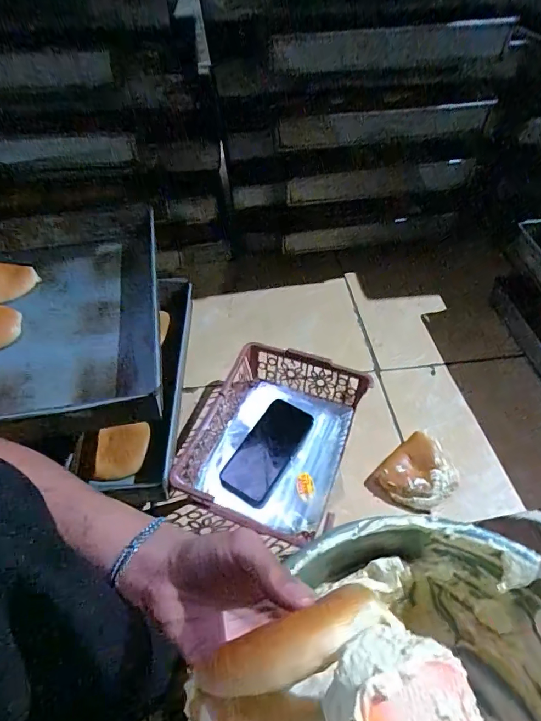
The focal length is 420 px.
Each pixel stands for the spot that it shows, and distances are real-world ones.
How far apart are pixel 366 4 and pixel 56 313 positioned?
0.70m

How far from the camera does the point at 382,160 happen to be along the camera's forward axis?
2.765ft

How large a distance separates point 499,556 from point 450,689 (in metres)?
0.31

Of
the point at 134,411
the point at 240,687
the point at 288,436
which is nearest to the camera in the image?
the point at 240,687

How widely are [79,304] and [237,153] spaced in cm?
45.7

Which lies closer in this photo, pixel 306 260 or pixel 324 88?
pixel 324 88

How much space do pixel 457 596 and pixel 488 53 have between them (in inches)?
34.75

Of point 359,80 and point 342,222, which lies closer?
point 359,80

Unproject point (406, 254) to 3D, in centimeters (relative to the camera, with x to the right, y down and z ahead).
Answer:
(32.1, -24.9, 99.4)

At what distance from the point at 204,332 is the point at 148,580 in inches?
20.34

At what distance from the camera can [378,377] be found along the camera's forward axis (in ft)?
2.56

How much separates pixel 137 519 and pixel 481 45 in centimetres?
92.1

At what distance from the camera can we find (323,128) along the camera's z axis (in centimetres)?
75.2

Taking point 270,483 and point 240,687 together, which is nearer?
point 240,687

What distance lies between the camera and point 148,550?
0.30 m

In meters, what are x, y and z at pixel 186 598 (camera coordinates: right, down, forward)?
(-0.056, 0.158, 0.280)

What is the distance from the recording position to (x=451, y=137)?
0.83 metres

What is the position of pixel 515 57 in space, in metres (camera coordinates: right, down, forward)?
(0.458, -0.566, 0.787)

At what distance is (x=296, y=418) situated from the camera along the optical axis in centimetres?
69.6

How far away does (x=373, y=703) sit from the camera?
0.16m

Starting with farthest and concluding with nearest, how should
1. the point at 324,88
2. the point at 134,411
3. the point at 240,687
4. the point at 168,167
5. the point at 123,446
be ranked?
the point at 168,167
the point at 324,88
the point at 123,446
the point at 134,411
the point at 240,687

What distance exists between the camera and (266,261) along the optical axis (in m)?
1.06

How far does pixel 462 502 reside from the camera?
622 mm
